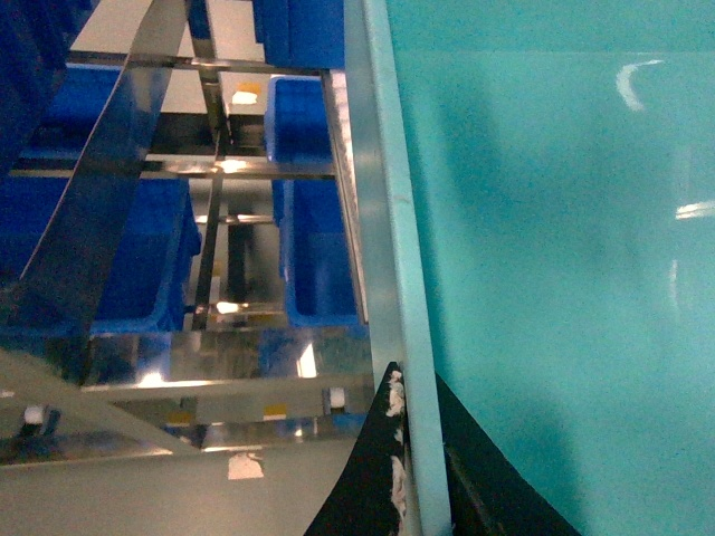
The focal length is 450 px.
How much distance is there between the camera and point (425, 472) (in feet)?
0.23

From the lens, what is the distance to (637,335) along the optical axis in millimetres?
172

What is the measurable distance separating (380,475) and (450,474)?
0.01 meters

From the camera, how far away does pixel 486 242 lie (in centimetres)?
17.4

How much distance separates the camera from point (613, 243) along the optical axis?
18.1 cm

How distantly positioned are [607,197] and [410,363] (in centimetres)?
15.2

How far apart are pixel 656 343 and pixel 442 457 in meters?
0.14

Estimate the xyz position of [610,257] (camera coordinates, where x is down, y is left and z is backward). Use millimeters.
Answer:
(-8, -97, -180)

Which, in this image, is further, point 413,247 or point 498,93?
point 498,93

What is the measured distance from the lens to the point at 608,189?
0.19 meters

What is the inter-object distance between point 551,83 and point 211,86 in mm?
759

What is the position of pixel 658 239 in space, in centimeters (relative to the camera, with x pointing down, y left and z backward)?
(-1.6, -12.0, -18.4)

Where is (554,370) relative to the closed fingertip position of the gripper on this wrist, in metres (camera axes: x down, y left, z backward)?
(0.011, -0.060, -0.064)

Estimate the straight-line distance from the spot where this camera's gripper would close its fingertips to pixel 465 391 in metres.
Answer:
0.07

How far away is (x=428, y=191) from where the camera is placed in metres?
0.18

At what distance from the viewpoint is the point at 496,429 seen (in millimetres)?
156

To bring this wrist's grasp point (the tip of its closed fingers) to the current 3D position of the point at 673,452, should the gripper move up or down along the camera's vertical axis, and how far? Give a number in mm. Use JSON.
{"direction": "down", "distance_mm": 41}

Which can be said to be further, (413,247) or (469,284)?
(469,284)

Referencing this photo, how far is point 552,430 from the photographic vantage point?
0.519 ft

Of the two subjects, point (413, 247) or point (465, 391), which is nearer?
point (413, 247)

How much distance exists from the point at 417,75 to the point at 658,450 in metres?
0.17

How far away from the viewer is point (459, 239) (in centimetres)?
17.2

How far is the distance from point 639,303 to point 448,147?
9.7cm

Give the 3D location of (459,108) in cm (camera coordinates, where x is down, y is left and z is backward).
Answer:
(-7.0, -3.8, -18.6)

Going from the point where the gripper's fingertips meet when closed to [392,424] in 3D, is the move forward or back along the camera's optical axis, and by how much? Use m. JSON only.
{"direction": "back", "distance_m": 0.025}
